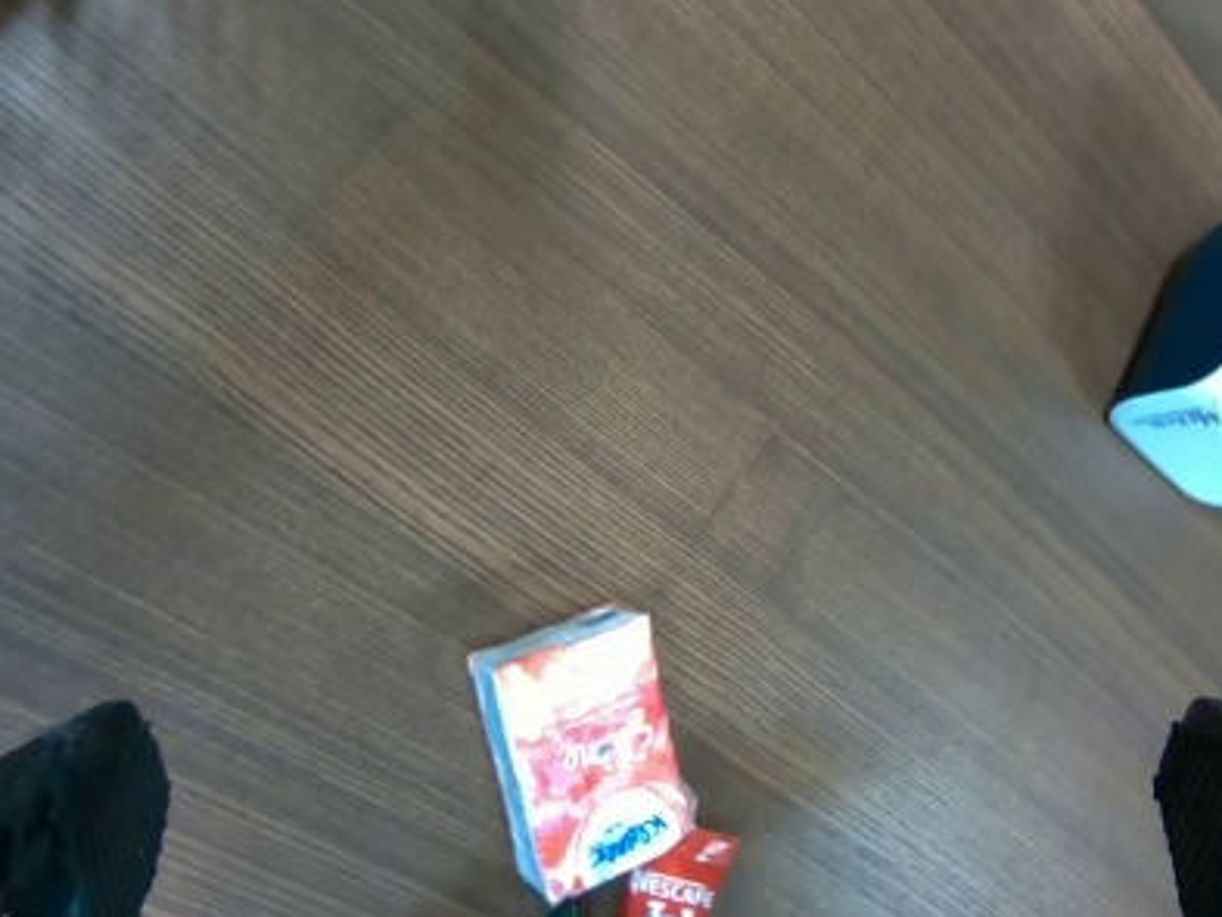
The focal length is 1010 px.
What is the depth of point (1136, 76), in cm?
46.3
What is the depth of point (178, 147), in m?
0.28
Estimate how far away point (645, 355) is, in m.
0.34
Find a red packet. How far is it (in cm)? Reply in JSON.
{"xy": [573, 704], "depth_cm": 29.2}
